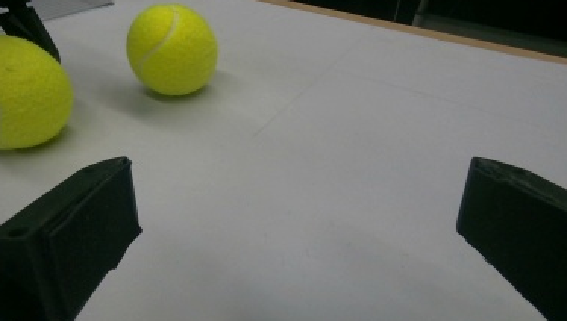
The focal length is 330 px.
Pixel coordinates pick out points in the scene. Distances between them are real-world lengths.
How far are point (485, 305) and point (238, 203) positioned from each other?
0.406 ft

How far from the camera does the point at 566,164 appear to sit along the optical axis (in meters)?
0.230

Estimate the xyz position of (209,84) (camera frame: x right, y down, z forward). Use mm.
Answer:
(-63, -65, 278)

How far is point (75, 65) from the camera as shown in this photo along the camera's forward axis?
0.288m

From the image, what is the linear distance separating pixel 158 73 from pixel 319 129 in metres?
0.119

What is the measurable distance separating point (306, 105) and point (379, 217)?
0.381ft

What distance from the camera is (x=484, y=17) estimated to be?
1.341 m

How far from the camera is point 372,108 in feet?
0.871

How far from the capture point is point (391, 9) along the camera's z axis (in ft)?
4.897

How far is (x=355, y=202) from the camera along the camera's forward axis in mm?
188

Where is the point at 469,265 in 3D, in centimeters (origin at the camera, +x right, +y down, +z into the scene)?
(8.9, 5.1, 16.2)

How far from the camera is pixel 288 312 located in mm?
137

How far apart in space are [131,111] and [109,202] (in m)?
0.188

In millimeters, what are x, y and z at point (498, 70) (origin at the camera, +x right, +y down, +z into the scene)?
(214, -90, 337)

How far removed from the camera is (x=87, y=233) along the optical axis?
0.214 feet

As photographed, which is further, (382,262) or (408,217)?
(408,217)

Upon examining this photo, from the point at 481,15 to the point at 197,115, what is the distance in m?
1.495

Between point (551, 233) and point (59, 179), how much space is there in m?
0.215

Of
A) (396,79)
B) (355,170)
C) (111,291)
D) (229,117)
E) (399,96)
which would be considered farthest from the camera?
(396,79)

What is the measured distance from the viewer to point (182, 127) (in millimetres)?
228

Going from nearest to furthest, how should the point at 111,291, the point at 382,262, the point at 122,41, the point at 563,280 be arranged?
the point at 563,280
the point at 111,291
the point at 382,262
the point at 122,41

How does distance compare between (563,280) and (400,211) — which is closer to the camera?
(563,280)

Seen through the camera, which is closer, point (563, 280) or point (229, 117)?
point (563, 280)
